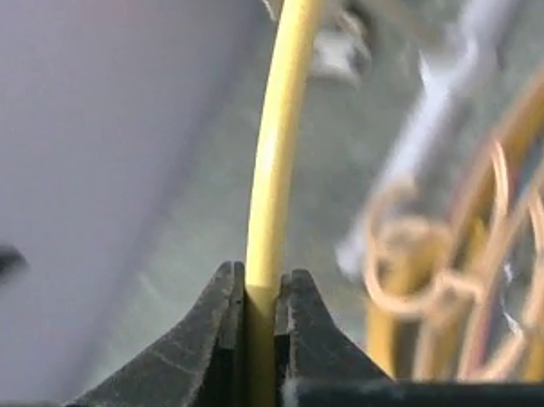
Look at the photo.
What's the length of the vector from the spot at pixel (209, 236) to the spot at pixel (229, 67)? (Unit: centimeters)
Roughly 23.8 centimeters.
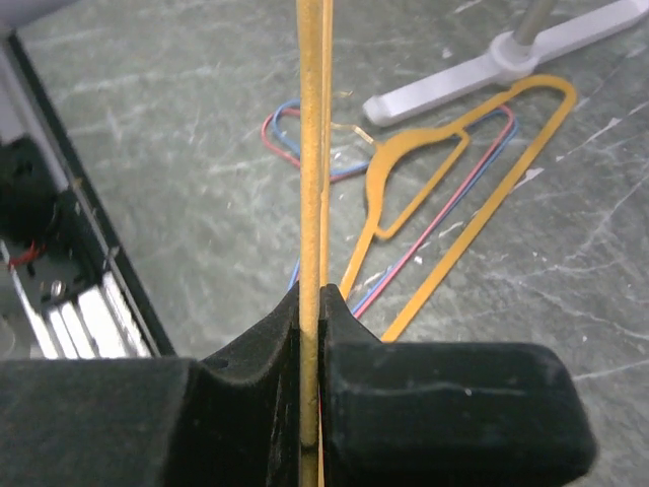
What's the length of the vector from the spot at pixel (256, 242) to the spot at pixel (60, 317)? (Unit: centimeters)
Roughly 21.0 centimeters.
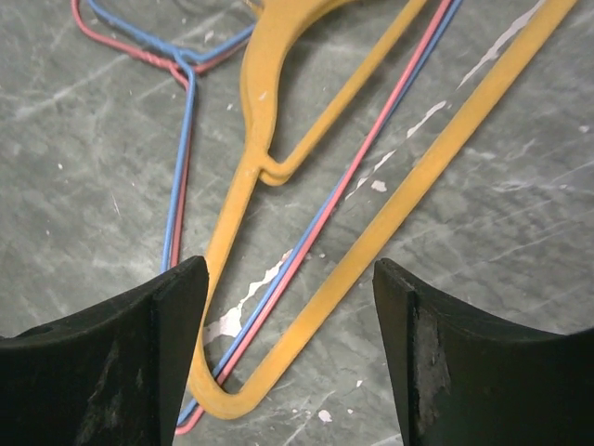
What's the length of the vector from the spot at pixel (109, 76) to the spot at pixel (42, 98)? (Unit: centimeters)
Roughly 5.0 centimeters.
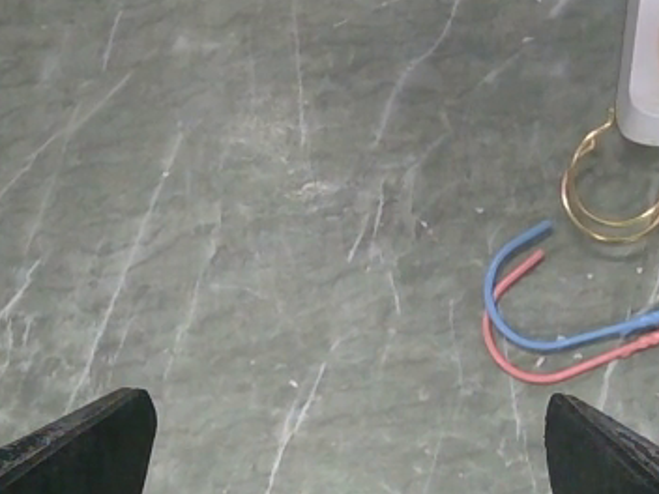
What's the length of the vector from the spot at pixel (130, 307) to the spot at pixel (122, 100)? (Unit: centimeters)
Roughly 10.2 centimeters.
